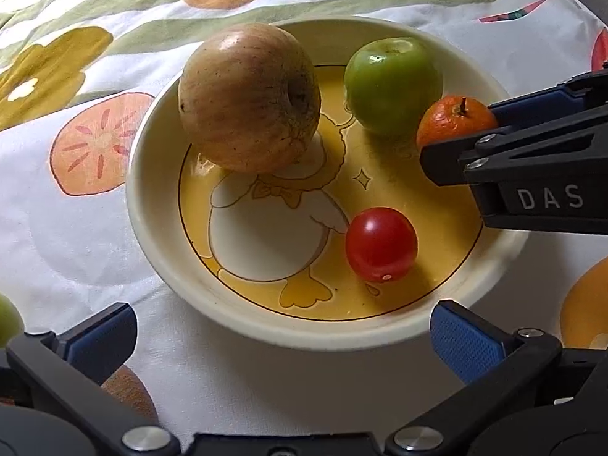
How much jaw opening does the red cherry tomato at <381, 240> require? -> 1.2 inches
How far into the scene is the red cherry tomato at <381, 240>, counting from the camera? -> 7.4 inches
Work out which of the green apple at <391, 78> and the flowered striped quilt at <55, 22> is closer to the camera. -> The green apple
